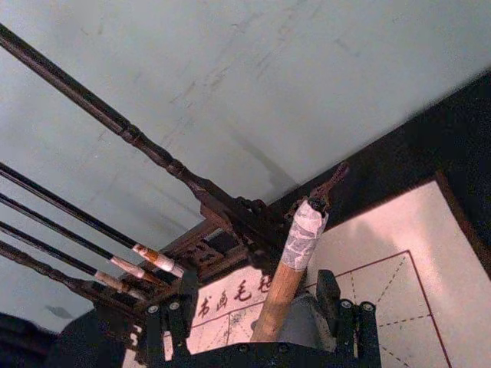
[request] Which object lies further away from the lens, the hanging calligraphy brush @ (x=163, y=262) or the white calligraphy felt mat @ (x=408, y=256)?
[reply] hanging calligraphy brush
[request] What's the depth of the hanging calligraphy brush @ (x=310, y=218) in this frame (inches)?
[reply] 5.3
